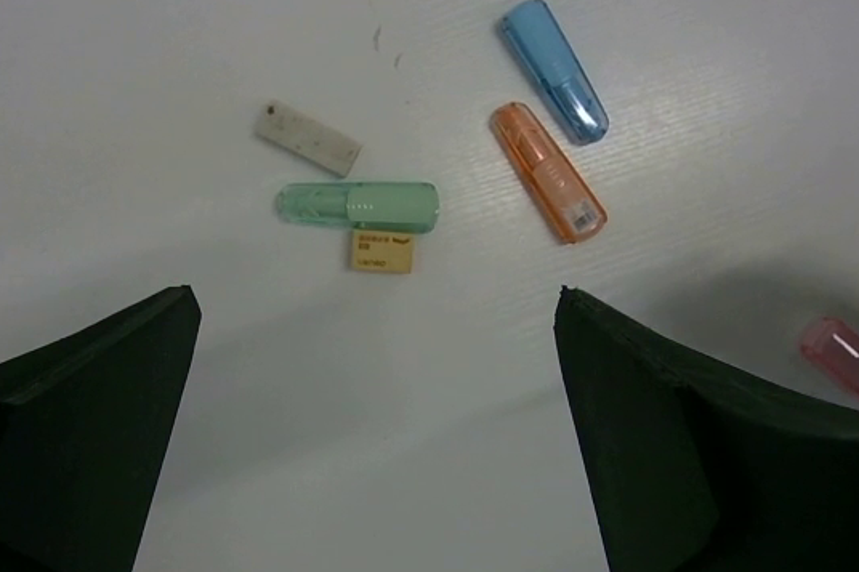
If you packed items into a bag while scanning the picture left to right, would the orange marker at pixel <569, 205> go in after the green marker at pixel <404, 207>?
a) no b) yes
b) yes
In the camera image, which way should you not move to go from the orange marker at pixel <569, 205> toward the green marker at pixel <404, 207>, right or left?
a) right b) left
a) right
